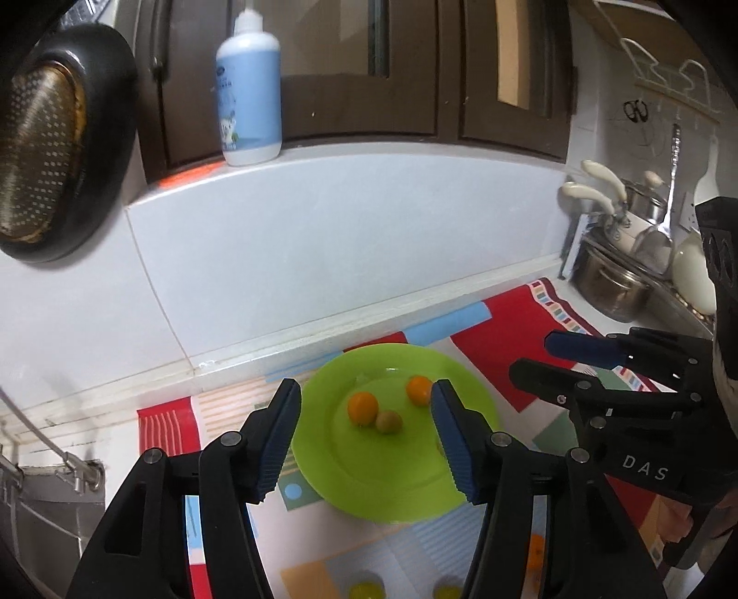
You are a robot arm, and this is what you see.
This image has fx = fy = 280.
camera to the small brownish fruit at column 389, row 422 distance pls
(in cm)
26.7 centimeters
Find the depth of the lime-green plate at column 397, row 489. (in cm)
22.6 centimeters
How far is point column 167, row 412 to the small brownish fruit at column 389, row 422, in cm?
26.5 centimeters
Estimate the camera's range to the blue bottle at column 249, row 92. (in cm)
16.8 centimeters
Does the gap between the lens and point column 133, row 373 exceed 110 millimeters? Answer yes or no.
Yes
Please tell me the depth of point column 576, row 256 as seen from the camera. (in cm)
48.3 centimeters
